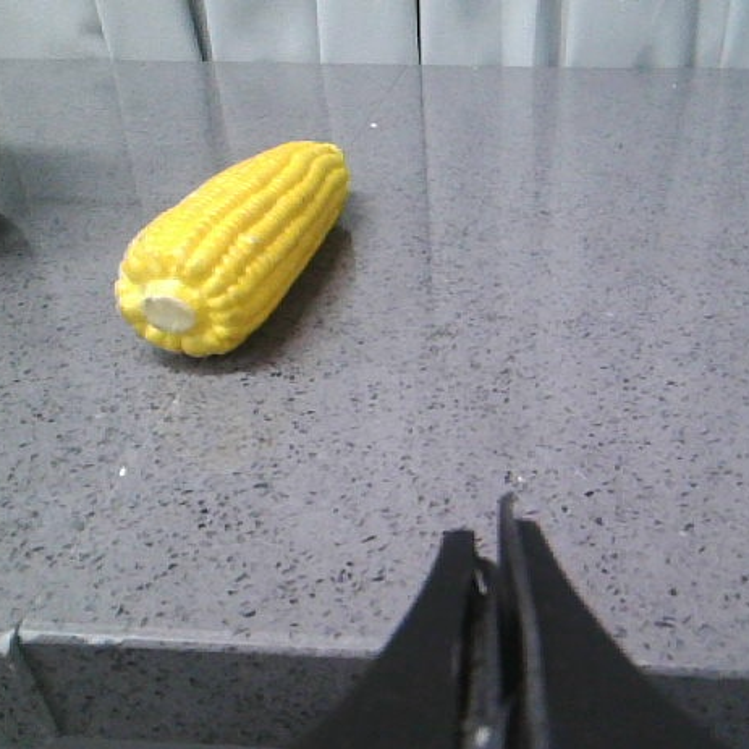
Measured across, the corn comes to 5.1 cm.
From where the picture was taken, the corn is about 26.7 cm away.
